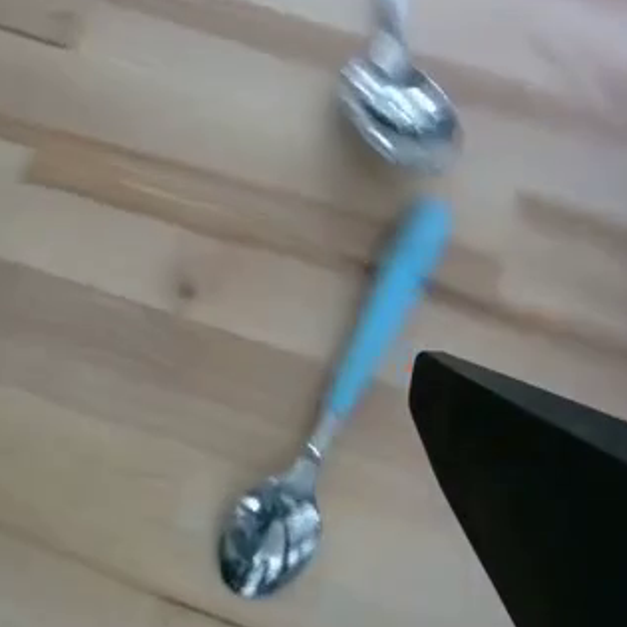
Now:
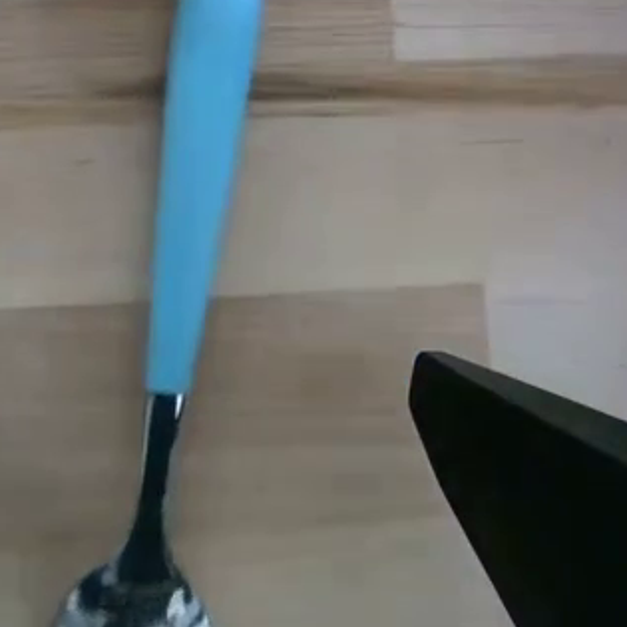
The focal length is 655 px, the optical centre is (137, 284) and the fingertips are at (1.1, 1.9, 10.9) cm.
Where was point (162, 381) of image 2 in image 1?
[338, 407]
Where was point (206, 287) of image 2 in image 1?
[372, 372]
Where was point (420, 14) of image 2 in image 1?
[515, 278]
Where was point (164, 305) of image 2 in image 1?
[346, 371]
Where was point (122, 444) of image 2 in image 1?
[299, 428]
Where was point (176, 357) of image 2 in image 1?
[345, 397]
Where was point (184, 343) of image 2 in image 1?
[350, 392]
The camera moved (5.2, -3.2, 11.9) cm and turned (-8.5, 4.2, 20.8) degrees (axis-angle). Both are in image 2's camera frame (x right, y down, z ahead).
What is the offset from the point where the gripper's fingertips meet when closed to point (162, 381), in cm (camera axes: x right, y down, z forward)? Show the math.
Same point in image 1: (338, 407)
Lens distortion: small
Corrected for the turn = (338, 407) rotated by (8.5, -4.2, -20.8) degrees = (298, 241)
Shift in y = 241 - 381 = -140 px
Pixels from centre = 241 - 284 = -43 px
Depth = (focal length * move down - pixels from centre * move ahead) / shift = (655 * (-3.2) - (-43) * 11.9) / (-140) = (-2096 - (-511.7)) / (-140) = -1584.3 / (-140) = 11.3 cm
Right of the camera = (x - centre x) * depth / focal length = (162 - 137) * 11.3 / 655 = 0.4 cm
Down from the camera = (y - centre y) * depth / focal length = (381 - 284) * 11.3 / 655 = 1.7 cm
Offset = (right, down, depth) - fingertips = (0.4, 1.7, 11.3) - (1.1, 1.9, 10.9) = (-0.7, -0.2, 0.4) cm
If I closed now, would that point be between the fingertips? maybe
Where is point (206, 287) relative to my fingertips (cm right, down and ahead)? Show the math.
Same point in image 1: (372, 372)
Lens distortion: small
Corrected for the turn = (372, 372) rotated by (8.5, -4.2, -20.8) degrees = (318, 197)
Shift in x = 318 - 206 = 112 px
Pixels from centre = 318 - 137 = 181 px
Depth = (focal length * move right - pixels from centre * move ahead) / shift = (655 * 5.2 - 181 * 11.9) / 112 = (3406 - 2153.9) / 112 = 1252.1 / 112 = 11.2 cm
Right of the camera = (x - centre x) * depth / focal length = (206 - 137) * 11.2 / 655 = 1.2 cm
Down from the camera = (y - centre y) * depth / focal length = (287 - 284) * 11.2 / 655 = 0.1 cm
Offset = (right, down, depth) - fingertips = (1.2, 0.1, 11.2) - (1.1, 1.9, 10.9) = (0.1, -1.8, 0.3) cm
If I closed now, would that point be between the fingertips? maybe
